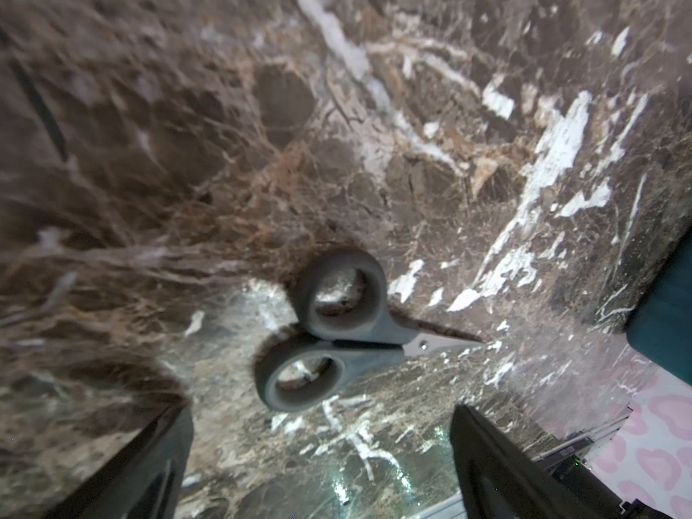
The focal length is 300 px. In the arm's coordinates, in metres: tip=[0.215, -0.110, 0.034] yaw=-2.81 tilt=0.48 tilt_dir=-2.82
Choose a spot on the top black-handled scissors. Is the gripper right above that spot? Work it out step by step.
Top black-handled scissors: at (360, 339)
Going straight down, the gripper lands at: (292, 367)
Offset right in the image ≈ 0.024 m
Offset up in the image ≈ 0.011 m
Image right, in the arm's axes = (cos(yaw), sin(yaw)) = (cos(-2.81), sin(-2.81)) = (-0.946, -0.326)
Image up, in the arm's axes = (-sin(yaw), cos(yaw)) = (0.326, -0.946)
Move = offset right * image right + offset up * image up = 0.024 * (-0.946, -0.326) + 0.011 * (0.326, -0.946) = (-0.019, -0.018) m
New position = tip + move = (0.215, -0.110) + (-0.019, -0.018) = (0.196, -0.128) m
Distance to move = sqrt((-0.019)^2 + (-0.018)^2) = 0.026 m
Lined up (within 0.02 m)? 0.026 >= 0.02, so no
